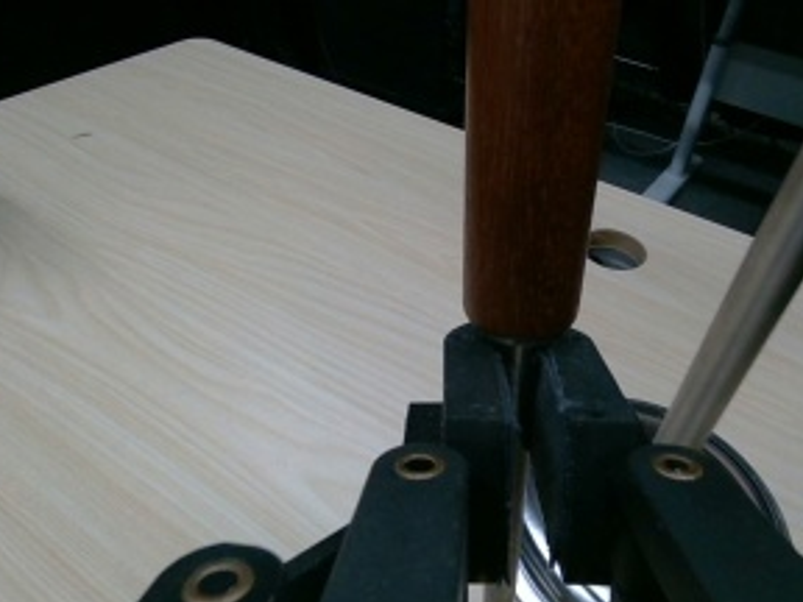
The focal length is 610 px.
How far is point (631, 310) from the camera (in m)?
0.41
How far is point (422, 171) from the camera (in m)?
0.51
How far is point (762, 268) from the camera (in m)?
0.18
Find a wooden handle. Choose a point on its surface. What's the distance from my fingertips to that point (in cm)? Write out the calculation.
Where the fingertips would meet: pixel (506, 369), depth ≈ 11.2 cm
Wooden handle: pixel (539, 40), depth ≈ 7.0 cm
Ahead = object depth - fingertip depth = 7.0 - 11.2 = -4.2 cm
Right of the fingertips ≈ 0.1 cm
Down from the fingertips ≈ -4.1 cm
Straight-line distance = √(ahead² + right² + down²) = √((-4.2)² + 0.1² + (-4.1)²) = 5.9 cm
